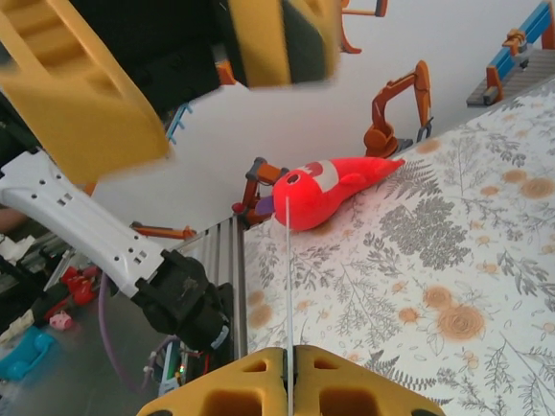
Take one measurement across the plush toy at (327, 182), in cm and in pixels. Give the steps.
Actual span ≈ 7.8 cm
Edges: (313, 163), (341, 202)
Apparent span = √((341 − 313)² + (202 − 163)²) = 48 px
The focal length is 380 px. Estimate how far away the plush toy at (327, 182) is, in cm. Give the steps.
Depth = focal length × actual span / apparent span = 380 × 7.8 / 48 = 61.8 cm
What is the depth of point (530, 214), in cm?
45.6
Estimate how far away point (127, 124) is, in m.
0.090
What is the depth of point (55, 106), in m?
0.089
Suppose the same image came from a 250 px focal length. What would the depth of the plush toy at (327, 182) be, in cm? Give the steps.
Depth = focal length × actual span / apparent span = 250 × 7.8 / 48 = 40.6 cm
